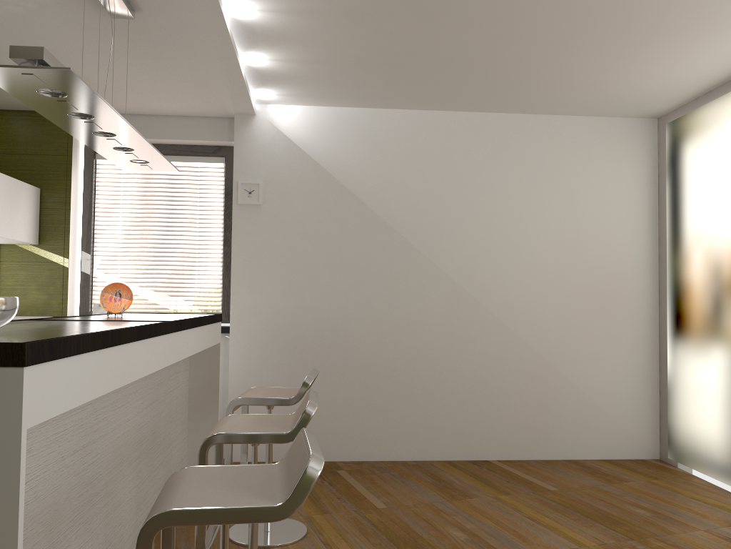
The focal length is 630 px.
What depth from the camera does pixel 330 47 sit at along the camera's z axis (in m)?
3.81

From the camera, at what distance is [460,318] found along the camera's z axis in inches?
196

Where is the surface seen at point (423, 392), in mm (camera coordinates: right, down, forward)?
(454, 917, 4942)

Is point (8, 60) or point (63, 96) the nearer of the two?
point (63, 96)

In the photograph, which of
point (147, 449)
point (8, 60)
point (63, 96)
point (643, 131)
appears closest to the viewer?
point (63, 96)

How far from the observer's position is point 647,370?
5.09 metres

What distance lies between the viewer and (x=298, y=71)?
421 cm

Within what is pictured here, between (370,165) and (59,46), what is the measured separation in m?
2.29

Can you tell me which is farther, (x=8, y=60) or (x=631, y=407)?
(x=631, y=407)

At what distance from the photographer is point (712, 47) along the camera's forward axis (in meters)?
3.73

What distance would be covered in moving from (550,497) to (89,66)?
397 centimetres

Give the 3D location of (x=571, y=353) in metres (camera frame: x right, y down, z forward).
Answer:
(1.64, 0.63, 5.05)

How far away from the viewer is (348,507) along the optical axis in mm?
3794

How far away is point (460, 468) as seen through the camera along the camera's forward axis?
4703 millimetres

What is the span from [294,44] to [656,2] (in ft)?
6.48

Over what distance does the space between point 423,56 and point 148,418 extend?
8.69 ft

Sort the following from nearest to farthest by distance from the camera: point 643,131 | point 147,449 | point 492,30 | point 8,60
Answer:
point 147,449 < point 492,30 < point 8,60 < point 643,131

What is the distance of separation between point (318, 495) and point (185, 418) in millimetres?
1020

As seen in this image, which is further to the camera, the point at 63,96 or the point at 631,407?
the point at 631,407

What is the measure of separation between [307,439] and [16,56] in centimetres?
161

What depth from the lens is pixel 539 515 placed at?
145 inches

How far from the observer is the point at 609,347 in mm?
5072

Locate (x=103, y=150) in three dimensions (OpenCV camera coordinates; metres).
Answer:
(-1.34, -0.63, 3.24)
